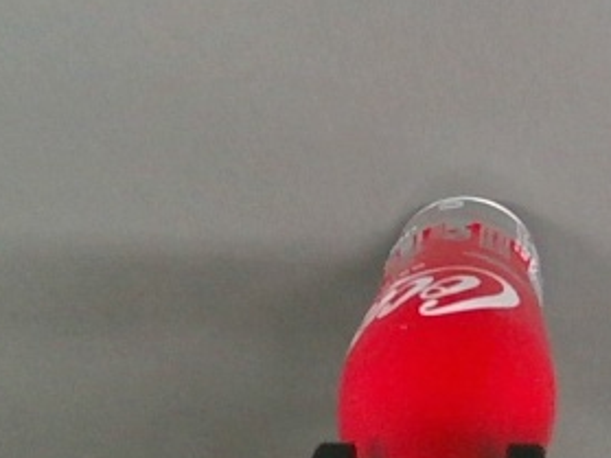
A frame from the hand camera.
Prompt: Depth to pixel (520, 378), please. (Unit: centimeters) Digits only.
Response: 17.0

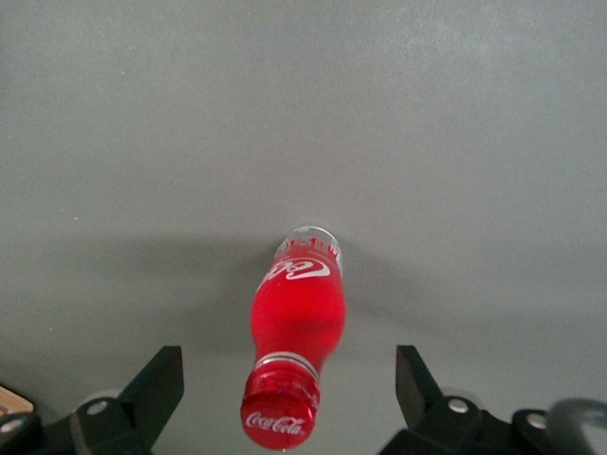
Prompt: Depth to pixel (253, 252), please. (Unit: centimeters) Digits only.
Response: 30.5

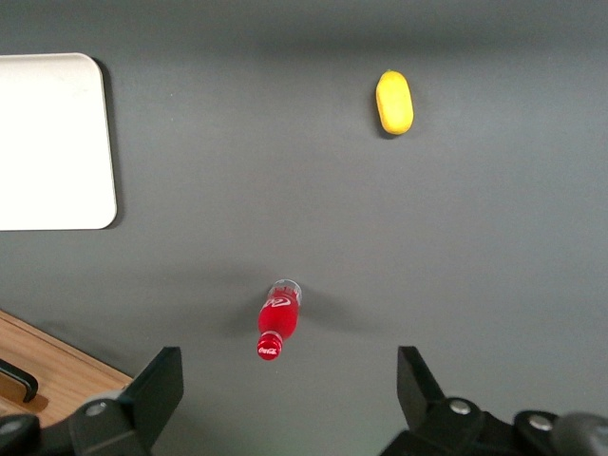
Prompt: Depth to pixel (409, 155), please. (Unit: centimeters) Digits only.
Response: 56.0

